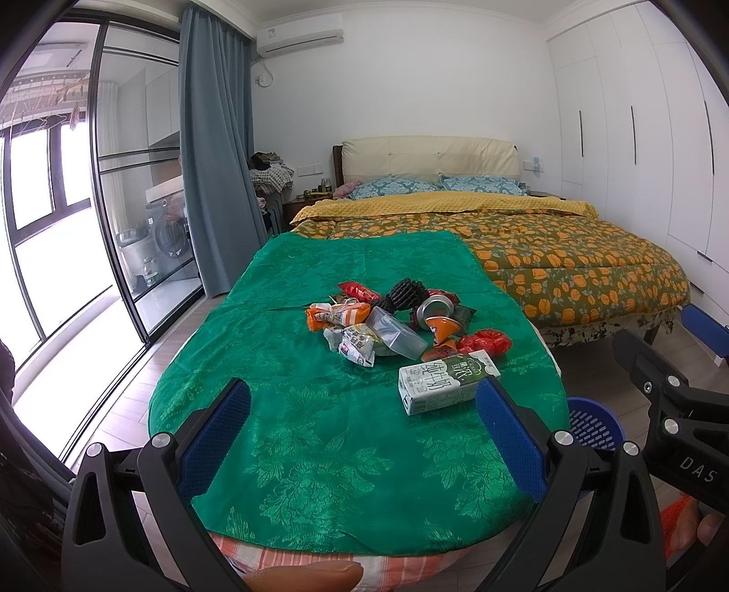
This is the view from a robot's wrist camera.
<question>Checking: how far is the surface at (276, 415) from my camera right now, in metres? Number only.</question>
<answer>0.320</answer>
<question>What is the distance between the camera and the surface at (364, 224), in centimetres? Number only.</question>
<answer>115.4</answer>
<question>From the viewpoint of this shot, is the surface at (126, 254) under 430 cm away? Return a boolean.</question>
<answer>true</answer>
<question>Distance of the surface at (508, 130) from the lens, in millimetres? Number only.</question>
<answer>2053</answer>
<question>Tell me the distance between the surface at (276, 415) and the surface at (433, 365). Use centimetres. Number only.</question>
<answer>20.3</answer>
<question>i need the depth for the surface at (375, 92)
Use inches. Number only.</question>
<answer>80.0</answer>
